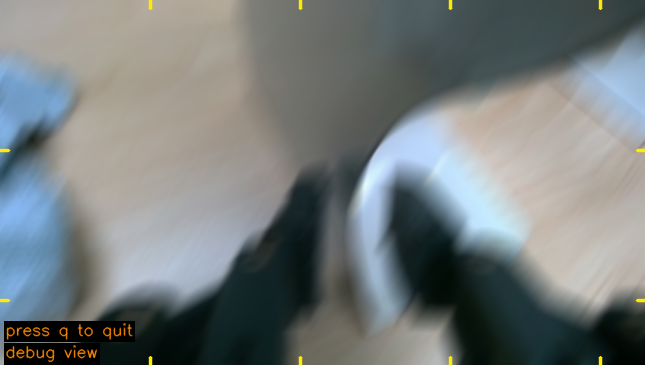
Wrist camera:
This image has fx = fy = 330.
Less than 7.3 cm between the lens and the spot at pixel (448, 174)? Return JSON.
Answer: {"estimate": false}
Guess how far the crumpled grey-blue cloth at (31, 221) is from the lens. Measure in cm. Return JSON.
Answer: {"estimate_cm": 12.5}
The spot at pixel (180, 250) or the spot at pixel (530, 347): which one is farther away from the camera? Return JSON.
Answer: {"estimate": "spot at pixel (180, 250)"}
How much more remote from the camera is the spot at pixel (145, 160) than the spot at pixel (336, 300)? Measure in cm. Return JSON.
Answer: {"estimate_cm": 2.5}
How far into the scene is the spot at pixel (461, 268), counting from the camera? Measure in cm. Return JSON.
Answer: {"estimate_cm": 6.5}
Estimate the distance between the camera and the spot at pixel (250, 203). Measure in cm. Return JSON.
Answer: {"estimate_cm": 14.5}
